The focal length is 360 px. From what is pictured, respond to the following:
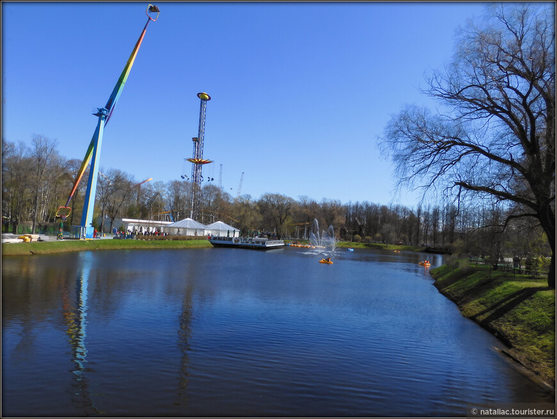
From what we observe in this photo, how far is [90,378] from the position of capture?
23.9 ft

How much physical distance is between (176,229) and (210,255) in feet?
80.0

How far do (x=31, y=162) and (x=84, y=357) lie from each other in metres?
42.8

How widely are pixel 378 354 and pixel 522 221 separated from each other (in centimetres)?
1161

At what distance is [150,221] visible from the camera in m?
72.8

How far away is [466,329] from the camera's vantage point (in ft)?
44.3

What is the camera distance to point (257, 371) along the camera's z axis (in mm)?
8117

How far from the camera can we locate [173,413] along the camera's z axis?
6.12 metres

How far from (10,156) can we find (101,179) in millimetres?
31939

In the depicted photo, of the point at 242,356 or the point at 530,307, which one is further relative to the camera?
the point at 530,307

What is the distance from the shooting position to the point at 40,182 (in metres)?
42.5

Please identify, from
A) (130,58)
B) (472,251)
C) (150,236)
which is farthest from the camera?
(150,236)

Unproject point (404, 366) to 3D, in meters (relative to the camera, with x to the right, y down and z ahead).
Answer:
(3.19, 3.97, 9.08)

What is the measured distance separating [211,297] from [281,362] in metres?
8.22

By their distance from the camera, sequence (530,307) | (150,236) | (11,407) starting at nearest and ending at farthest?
(11,407), (530,307), (150,236)

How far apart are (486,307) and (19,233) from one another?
45424mm

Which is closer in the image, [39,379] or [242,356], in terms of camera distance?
[39,379]

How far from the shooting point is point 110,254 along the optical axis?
34469 millimetres

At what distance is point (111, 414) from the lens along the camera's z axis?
19.7 feet

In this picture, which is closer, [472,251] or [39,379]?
[39,379]

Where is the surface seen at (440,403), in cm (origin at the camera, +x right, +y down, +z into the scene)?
(318, 382, 707)

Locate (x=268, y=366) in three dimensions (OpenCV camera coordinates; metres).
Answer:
(-0.23, 3.70, 8.47)

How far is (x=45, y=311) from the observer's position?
38.8 feet
